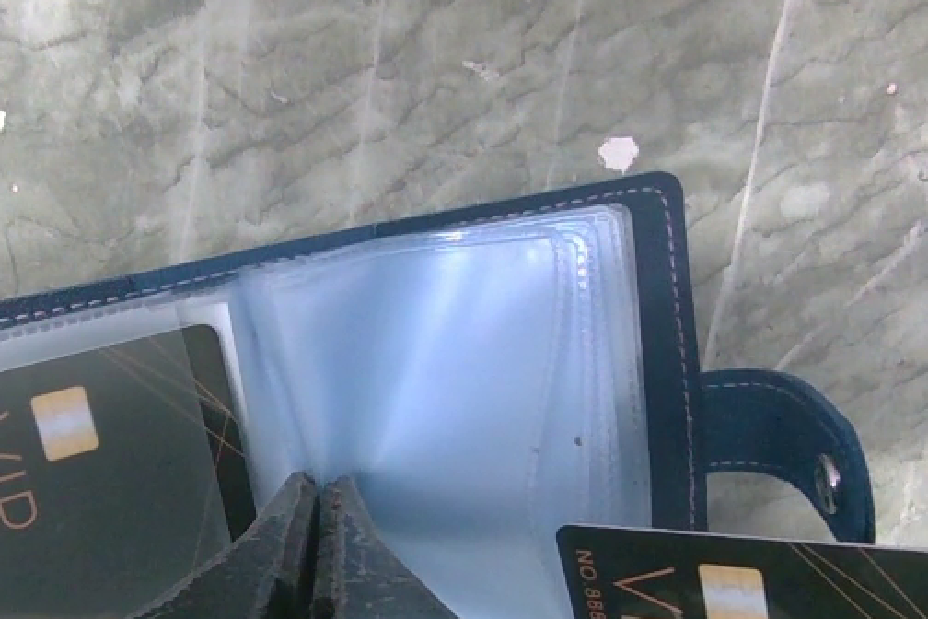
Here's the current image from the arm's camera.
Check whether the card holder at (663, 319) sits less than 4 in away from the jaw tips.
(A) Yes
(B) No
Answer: (A)
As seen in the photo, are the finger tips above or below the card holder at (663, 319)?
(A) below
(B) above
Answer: (A)
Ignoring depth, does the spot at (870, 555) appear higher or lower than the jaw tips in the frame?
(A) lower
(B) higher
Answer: (A)
